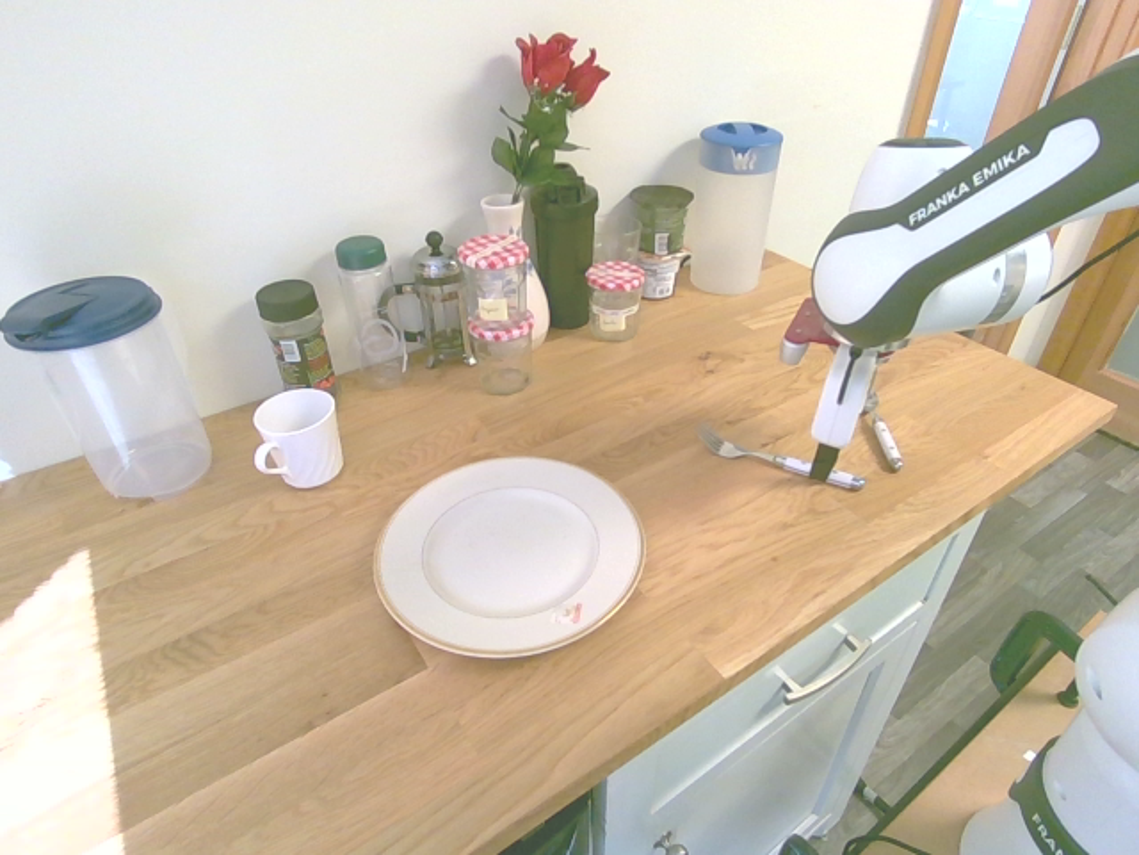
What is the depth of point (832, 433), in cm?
62.7
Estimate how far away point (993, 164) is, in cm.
40.2
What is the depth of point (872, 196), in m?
0.58
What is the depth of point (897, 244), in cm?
46.4
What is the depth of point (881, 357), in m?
0.65
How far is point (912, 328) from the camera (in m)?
0.50
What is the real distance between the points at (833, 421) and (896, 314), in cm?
15.9
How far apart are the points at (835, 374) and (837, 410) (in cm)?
3.2
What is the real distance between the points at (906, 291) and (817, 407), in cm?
17.4
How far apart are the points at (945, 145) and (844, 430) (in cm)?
24.1
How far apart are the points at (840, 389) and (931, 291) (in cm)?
14.9
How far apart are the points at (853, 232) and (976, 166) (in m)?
0.09
